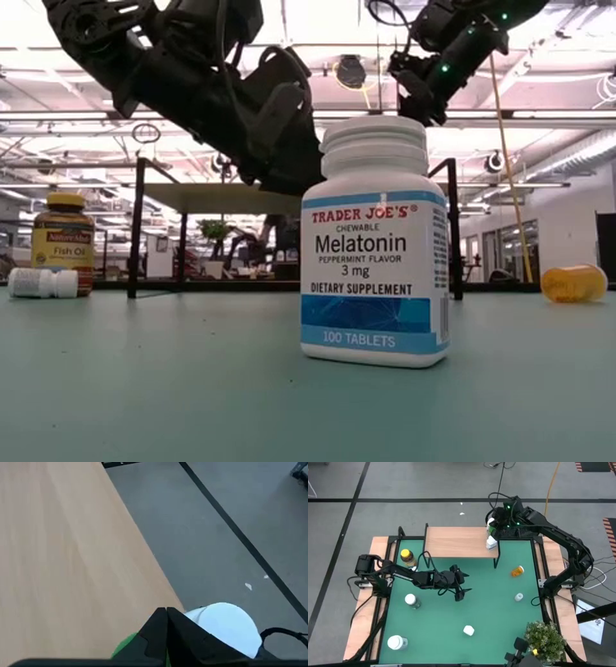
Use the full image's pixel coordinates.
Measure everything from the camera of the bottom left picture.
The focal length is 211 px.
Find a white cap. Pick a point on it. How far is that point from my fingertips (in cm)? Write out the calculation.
Where the fingertips would meet: at (164, 615), depth ≈ 10.9 cm
White cap: at (226, 627), depth ≈ 12.6 cm
Ahead = object depth − fingertip depth = 12.6 − 10.9 = 1.7 cm
Right of the fingertips ≈ 3.9 cm
Down from the fingertips ≈ 1.0 cm
Distance = √(ahead² + right² + down²) = √(1.7² + 3.9² + 1.0²) = 4.4 cm
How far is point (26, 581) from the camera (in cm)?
21.4
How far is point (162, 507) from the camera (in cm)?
165.7
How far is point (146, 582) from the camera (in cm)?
22.8
